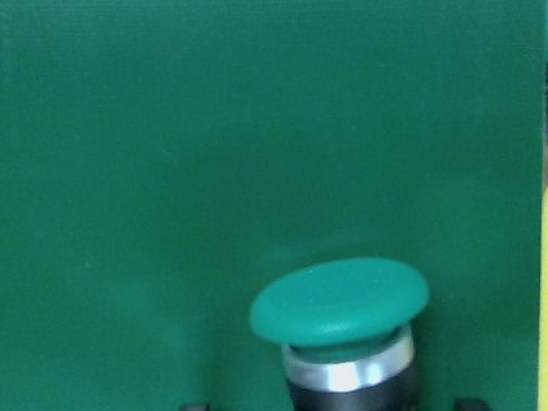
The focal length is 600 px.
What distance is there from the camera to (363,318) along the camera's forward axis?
132 millimetres

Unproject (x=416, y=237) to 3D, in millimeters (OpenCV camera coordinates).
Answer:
(35, 8, 147)

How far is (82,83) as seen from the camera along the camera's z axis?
0.145m

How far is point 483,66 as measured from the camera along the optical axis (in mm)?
142

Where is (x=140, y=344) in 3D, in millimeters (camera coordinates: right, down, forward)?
(-34, 35, 152)

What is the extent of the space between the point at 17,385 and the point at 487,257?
0.122 metres

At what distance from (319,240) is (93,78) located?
0.067m

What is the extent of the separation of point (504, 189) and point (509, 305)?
0.029 metres

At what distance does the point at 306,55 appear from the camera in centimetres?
14.4

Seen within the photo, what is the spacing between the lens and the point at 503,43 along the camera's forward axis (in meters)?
0.142

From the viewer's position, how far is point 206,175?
147mm

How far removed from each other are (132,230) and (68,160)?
23 mm

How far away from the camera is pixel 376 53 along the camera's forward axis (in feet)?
0.469

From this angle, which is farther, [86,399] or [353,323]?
[86,399]

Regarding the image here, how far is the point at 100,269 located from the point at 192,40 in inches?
2.36

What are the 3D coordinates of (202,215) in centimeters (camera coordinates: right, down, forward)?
(-1.7, 0.3, 14.8)

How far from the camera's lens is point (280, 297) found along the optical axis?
0.469 ft

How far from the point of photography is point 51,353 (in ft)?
0.500

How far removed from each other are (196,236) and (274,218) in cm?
2.0
